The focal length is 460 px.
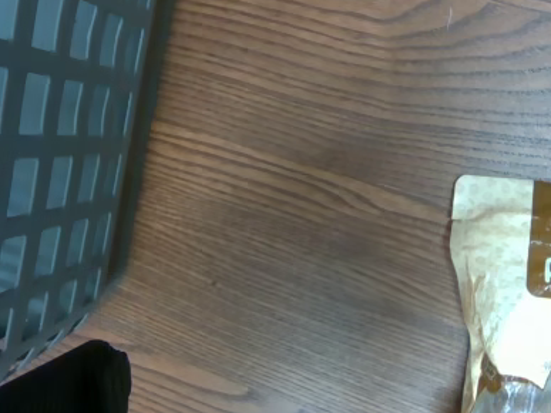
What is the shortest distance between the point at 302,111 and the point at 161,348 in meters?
0.20

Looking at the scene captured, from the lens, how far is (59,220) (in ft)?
0.81

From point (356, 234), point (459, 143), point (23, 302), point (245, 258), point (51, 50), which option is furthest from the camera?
point (245, 258)

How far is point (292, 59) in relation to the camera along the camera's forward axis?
0.29 m

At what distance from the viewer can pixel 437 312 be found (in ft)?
0.92

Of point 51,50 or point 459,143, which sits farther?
point 459,143

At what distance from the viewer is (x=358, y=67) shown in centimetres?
28.1

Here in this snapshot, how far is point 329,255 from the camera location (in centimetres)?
30.0

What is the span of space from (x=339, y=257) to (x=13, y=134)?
0.19 metres

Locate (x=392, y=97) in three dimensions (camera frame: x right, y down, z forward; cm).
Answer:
(7.2, -6.7, 27.6)

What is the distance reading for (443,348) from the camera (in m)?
0.28

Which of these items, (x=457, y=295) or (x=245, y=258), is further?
(x=245, y=258)

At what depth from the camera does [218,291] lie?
1.081 feet

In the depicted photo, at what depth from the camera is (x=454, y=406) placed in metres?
0.28

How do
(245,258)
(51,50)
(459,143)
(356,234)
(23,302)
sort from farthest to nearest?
(245,258), (356,234), (459,143), (23,302), (51,50)

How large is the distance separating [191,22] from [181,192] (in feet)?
0.37

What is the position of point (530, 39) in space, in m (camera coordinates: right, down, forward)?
(0.146, -0.096, 0.246)

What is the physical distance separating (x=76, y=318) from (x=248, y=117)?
0.527 ft

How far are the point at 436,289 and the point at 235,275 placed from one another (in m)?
0.14

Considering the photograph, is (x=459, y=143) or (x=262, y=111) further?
(x=262, y=111)

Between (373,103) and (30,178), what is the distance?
0.18m

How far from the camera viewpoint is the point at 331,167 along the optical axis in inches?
11.54

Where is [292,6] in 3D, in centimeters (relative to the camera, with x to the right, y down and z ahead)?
(1.1, -12.5, 29.0)
